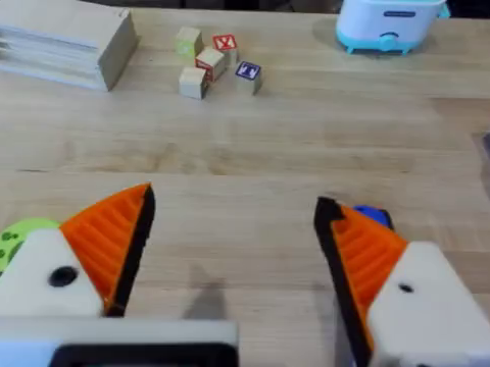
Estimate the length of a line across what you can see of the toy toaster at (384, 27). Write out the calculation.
Actual size ≈ 12.6 cm
Edge pixels: (336, 27), (429, 27)
Size in the image = 429 − 336 = 93 px
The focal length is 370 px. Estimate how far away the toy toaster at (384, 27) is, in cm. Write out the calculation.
Depth = focal length × actual size ÷ size in the image = 370 × 12.6 ÷ 93 = 50.1 cm
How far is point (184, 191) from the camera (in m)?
0.44
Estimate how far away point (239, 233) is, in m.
0.42
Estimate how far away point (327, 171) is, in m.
0.46
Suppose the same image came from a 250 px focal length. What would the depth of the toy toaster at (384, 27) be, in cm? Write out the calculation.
Depth = focal length × actual size ÷ size in the image = 250 × 12.6 ÷ 93 = 33.9 cm
